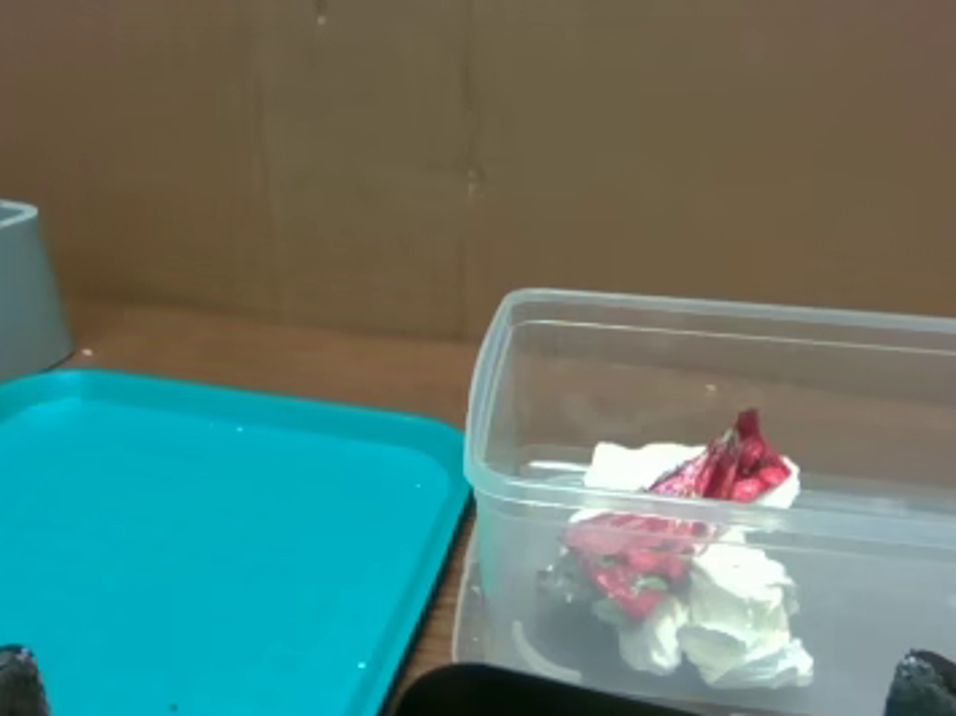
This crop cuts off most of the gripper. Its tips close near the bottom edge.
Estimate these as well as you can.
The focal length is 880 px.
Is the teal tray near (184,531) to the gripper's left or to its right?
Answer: left
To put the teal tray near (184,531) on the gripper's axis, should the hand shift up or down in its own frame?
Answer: down
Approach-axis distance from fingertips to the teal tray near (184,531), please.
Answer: about 279 mm
